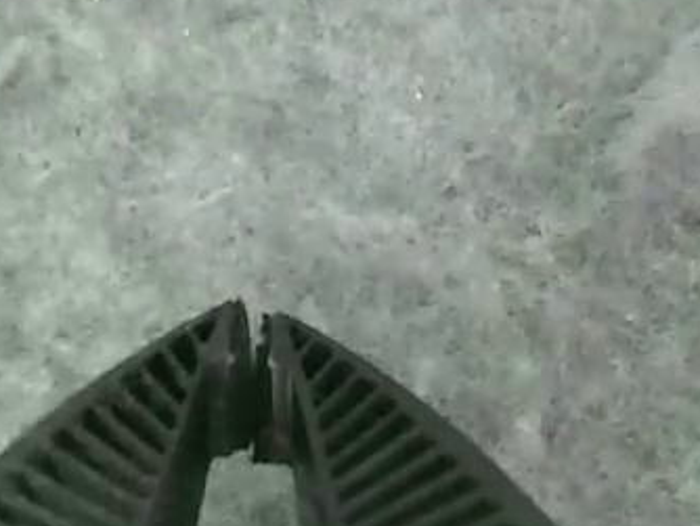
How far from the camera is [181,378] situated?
11.3 cm

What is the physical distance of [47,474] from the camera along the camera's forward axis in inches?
3.81

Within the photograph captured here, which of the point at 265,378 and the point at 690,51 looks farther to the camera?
the point at 690,51

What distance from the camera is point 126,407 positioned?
0.11 m

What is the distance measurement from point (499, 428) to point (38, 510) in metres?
0.08

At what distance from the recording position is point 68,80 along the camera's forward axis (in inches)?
5.43

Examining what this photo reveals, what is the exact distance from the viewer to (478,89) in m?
0.15

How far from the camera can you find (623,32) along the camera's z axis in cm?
15.7

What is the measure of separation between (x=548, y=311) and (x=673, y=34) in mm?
52

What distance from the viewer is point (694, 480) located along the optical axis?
0.15 m

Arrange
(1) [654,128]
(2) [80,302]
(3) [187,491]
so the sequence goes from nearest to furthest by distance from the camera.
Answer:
1. (3) [187,491]
2. (2) [80,302]
3. (1) [654,128]

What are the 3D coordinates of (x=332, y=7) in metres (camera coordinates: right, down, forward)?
(-0.003, -0.040, 0.147)

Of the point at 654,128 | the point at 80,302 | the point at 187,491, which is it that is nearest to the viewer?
the point at 187,491

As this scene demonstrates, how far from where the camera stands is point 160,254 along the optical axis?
5.47 inches

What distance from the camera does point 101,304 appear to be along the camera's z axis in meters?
0.14

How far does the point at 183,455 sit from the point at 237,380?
0.02m

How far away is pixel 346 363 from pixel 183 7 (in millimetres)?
63

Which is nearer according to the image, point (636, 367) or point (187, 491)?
point (187, 491)

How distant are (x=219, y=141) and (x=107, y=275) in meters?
0.03

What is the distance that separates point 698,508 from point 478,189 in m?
0.06

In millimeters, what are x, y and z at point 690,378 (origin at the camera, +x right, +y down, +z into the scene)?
(53, 18, 155)

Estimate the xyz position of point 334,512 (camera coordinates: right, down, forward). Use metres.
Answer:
(-0.002, 0.024, 0.095)
